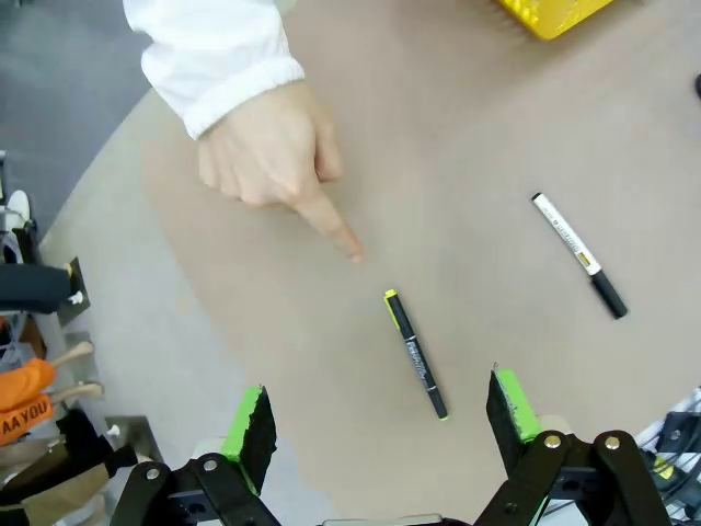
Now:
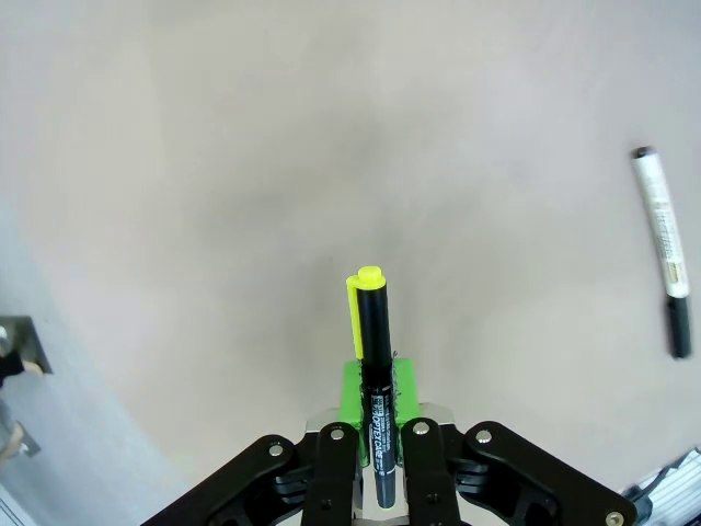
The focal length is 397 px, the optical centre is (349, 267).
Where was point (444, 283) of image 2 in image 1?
[440, 293]
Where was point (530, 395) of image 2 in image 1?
[512, 356]
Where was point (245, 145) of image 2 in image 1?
[331, 239]
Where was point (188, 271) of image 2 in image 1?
[308, 308]
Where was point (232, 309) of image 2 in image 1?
[333, 326]
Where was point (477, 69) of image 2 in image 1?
[432, 181]
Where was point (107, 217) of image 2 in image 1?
[260, 285]
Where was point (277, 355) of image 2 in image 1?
[359, 350]
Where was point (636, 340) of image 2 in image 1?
[577, 309]
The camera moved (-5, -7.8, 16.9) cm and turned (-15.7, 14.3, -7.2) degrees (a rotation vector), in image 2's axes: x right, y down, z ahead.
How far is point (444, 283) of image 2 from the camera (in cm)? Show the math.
Match in image 1: (440, 293)
Lens distortion: small
Without the rotation = (440, 293) rotated by (15.7, -14.3, 7.2) degrees = (343, 188)
Shift in x = 343 - 444 = -101 px
Pixels from centre = 343 - 349 = -6 px
Depth = (focal length × move right - pixels from centre × move ahead) / shift = (397 × (-5) - (-6) × 16.9) / (-101) = (-1985 - (-101.4)) / (-101) = -1883.6 / (-101) = 18.6 cm
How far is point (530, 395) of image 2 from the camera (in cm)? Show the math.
Match in image 1: (512, 356)
Lens distortion: too large to triangulate
Estimated depth ≈ 20.5 cm
